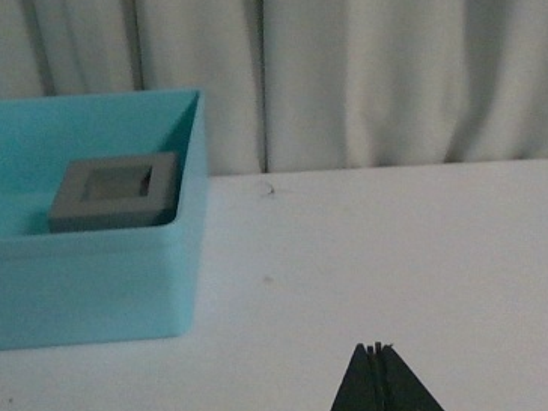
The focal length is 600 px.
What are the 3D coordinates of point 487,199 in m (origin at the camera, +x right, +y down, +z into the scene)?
(0.207, -0.006, 0.574)

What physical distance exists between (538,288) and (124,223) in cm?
32.3

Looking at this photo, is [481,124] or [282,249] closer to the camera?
[282,249]

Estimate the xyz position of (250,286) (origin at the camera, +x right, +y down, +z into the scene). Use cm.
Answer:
(-1.8, 6.6, 48.4)

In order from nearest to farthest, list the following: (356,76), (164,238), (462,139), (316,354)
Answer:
(164,238), (316,354), (356,76), (462,139)

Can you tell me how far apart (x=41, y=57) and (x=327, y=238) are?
0.318 meters

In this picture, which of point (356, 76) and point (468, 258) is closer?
point (468, 258)

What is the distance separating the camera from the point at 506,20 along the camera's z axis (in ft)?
1.777

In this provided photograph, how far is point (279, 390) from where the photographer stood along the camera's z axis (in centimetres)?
39.4

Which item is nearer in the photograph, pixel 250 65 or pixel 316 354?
pixel 316 354

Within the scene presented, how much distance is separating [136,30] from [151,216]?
0.212 metres

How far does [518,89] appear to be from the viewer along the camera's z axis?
0.586m

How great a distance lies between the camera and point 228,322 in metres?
0.452

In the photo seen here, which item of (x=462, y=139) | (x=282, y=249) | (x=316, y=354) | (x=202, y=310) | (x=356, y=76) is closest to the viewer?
(x=316, y=354)

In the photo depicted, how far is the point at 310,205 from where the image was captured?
0.579 metres

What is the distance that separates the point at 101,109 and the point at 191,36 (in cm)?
11.1

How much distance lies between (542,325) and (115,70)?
0.430 m

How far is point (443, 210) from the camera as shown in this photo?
22.16 inches

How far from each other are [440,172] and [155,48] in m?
0.307

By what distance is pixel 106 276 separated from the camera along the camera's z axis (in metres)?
0.397

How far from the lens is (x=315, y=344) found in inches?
16.84

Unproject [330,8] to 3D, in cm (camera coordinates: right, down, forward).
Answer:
(4.9, -17.1, 52.2)

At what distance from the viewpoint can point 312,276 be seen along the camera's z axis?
49.1 cm
